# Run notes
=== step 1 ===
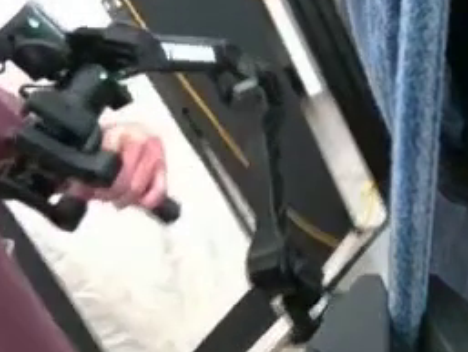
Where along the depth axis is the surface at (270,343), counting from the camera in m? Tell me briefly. Looks like 2.70 meters.
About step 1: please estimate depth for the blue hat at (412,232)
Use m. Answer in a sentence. It's 0.08 meters away.
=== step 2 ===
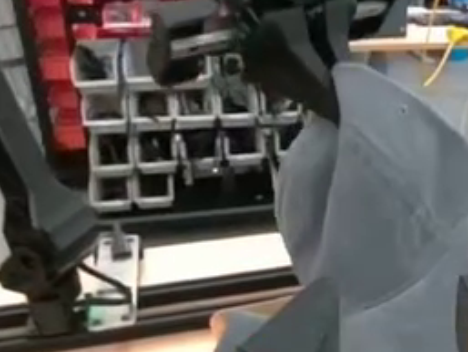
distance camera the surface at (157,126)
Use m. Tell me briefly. About 2.29 meters from the camera.
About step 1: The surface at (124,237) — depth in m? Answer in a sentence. It's about 2.33 meters away.
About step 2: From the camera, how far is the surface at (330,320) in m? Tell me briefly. Maybe 0.08 meters.
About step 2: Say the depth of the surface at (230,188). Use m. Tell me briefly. Estimated at 2.46 meters.
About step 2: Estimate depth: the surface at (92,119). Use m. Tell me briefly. Maybe 2.30 meters.
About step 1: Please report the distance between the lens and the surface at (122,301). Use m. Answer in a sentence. The depth is 2.25 meters.
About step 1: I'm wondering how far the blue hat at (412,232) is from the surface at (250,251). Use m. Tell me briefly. Best guess: 0.75 meters.
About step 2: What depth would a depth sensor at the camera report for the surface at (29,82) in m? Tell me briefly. Around 2.68 meters.
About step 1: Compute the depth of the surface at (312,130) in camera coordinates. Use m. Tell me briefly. Looks like 3.38 meters.
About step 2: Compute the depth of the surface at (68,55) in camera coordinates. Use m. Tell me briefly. Roughly 2.42 meters.
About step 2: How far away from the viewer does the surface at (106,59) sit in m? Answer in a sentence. It's about 2.27 meters away.
